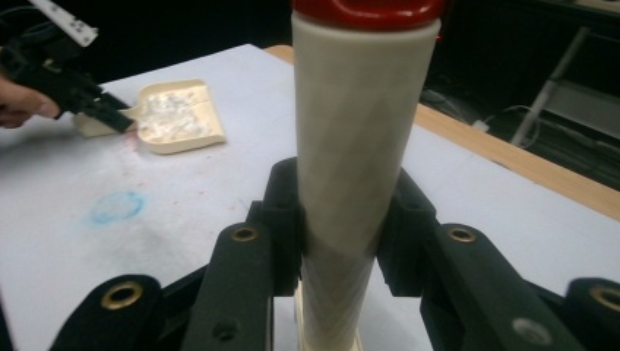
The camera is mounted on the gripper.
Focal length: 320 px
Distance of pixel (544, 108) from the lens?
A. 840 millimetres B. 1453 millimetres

B.

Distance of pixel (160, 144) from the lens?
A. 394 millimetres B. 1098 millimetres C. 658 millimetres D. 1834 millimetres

A.

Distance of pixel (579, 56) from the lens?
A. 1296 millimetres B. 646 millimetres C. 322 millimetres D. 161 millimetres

A.

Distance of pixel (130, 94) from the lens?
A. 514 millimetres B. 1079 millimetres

A.

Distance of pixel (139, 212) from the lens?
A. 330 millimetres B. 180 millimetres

A.

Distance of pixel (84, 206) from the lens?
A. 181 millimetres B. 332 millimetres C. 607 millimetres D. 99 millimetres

B.

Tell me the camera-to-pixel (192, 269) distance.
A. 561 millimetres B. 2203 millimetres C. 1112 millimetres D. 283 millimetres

D.

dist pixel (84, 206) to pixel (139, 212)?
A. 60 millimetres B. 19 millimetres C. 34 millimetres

A.

